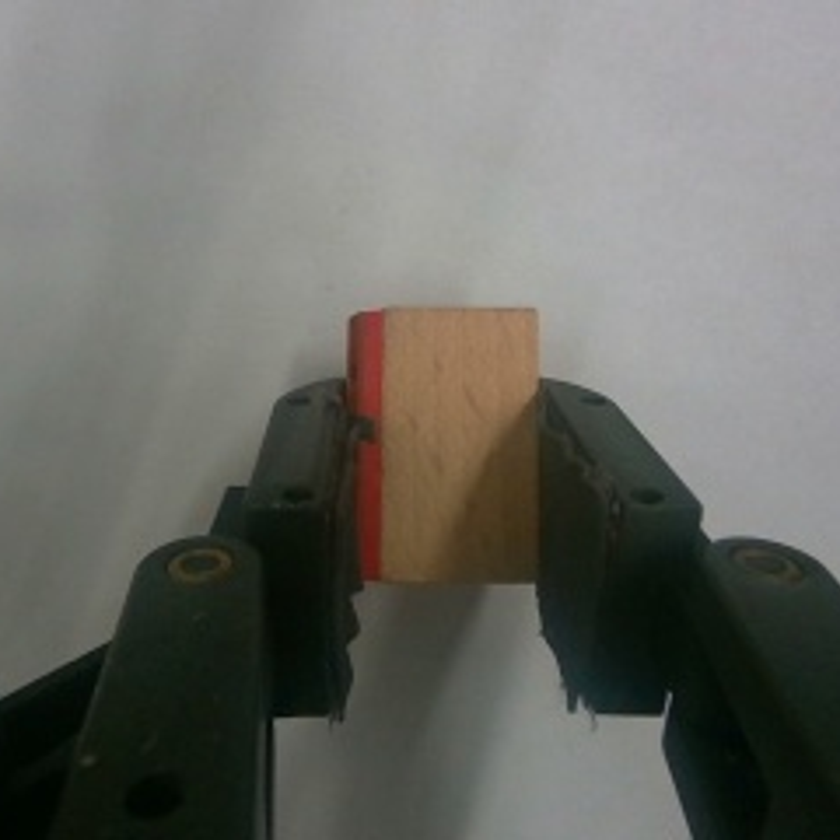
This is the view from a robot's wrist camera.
- estimated depth of the small wooden block near [449, 442]: 8.6 cm
- the small wooden block near [449, 442] span: 3.1 cm
- grip width for the small wooden block near [449, 442]: 2.0 cm
